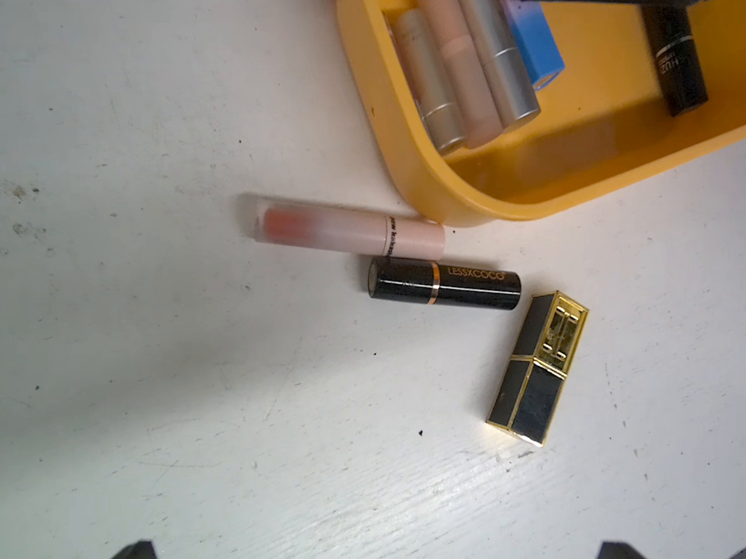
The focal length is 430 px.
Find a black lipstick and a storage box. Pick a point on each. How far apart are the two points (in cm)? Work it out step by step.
Black lipstick: at (443, 284), depth ~ 21.3 cm
Storage box: at (449, 182), depth ~ 16.7 cm
Gap in the image plane ~ 3.3 cm
Depth gap = 21.3 - 16.7 = 4.6 cm
Total distance = sqrt(gap in the image plane**2 + depth gap**2) = sqrt(3.3**2 + 4.6**2) = 5.7 cm
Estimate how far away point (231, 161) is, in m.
0.205
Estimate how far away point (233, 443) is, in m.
0.200
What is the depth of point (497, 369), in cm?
24.1
